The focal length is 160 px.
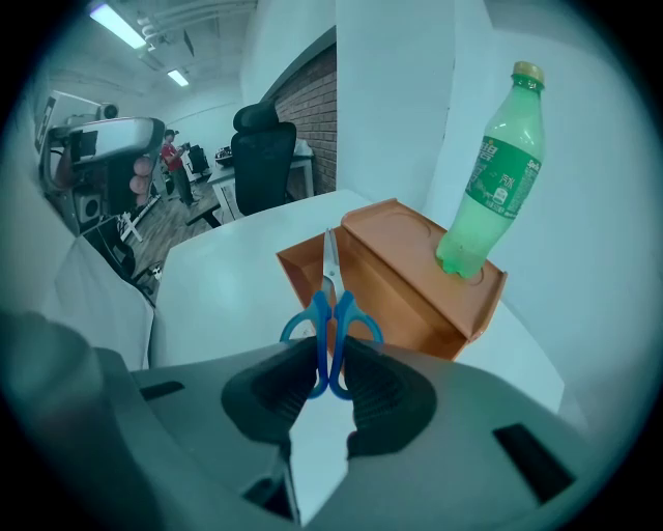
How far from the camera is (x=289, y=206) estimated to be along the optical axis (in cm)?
44.0

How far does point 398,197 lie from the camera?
0.366 metres

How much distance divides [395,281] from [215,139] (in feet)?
18.987

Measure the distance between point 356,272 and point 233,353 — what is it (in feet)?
0.732

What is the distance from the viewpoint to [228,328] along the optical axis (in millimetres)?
204

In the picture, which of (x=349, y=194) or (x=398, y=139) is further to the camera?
(x=349, y=194)

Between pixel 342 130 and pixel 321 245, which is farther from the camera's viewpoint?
pixel 342 130

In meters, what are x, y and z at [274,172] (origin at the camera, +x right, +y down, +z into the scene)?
(-0.284, -0.462, 0.708)

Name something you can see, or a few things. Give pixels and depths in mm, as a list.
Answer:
- orange box (415, 296): 183 mm

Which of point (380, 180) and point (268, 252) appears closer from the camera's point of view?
point (268, 252)

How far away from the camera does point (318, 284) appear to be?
24.4 cm

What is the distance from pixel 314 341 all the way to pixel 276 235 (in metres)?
0.293

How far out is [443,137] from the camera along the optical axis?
20.3 centimetres

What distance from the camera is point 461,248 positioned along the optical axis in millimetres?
149

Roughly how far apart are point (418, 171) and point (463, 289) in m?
0.268

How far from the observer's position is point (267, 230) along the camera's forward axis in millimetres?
362

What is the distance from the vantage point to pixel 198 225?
6.840 feet

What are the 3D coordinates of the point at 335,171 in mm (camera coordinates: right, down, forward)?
(35, -603, 942)
